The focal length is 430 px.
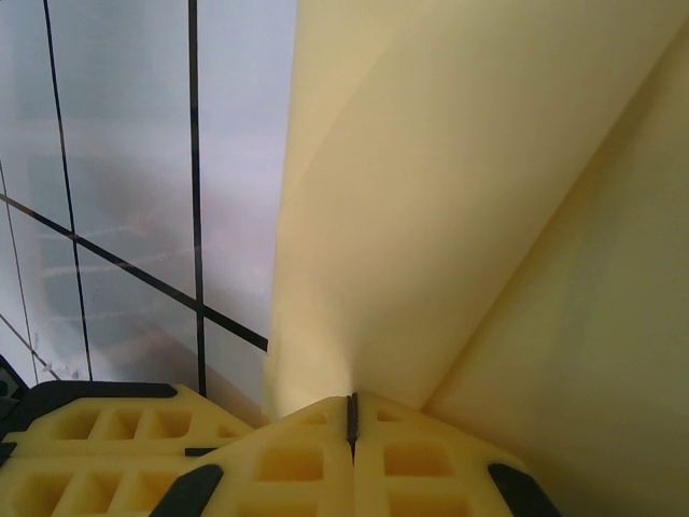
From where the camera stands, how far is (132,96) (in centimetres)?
13.3

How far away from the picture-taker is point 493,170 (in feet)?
0.213

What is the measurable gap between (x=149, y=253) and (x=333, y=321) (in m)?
0.085

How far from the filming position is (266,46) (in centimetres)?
9.3

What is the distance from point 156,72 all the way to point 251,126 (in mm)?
45

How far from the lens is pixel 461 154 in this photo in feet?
0.221

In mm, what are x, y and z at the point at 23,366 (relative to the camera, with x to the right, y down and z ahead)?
(-236, 76, 309)

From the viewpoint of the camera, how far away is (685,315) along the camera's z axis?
0.055m

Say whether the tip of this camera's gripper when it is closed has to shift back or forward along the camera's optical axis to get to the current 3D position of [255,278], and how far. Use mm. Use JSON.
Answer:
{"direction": "forward", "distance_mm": 18}

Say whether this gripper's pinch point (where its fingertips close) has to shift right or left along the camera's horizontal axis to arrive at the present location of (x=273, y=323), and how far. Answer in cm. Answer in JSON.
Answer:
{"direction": "left", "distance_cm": 2.0}

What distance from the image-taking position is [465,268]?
0.236 ft

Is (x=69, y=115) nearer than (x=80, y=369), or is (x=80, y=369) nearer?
(x=69, y=115)

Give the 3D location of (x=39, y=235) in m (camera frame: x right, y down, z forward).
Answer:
(-0.161, -0.015, 0.222)

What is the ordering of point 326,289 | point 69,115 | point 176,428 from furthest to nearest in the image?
point 69,115
point 176,428
point 326,289

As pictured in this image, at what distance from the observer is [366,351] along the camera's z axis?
90mm

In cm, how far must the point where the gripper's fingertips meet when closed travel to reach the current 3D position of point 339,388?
0.8

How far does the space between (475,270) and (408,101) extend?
1.20 inches

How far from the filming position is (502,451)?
0.066 meters

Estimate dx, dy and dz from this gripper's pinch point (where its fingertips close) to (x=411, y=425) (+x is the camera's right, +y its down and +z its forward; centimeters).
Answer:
(1.0, -0.6, -1.8)

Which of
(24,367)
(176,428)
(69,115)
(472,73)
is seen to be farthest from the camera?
(24,367)

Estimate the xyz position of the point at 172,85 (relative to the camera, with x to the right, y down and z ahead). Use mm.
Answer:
(-48, -50, 118)

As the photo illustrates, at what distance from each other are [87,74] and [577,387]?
17.6cm

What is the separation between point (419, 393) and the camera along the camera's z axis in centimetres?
8.5

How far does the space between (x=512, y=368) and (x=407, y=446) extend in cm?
2.2

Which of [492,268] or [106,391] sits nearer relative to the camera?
[492,268]

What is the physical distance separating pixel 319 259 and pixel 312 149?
0.023m
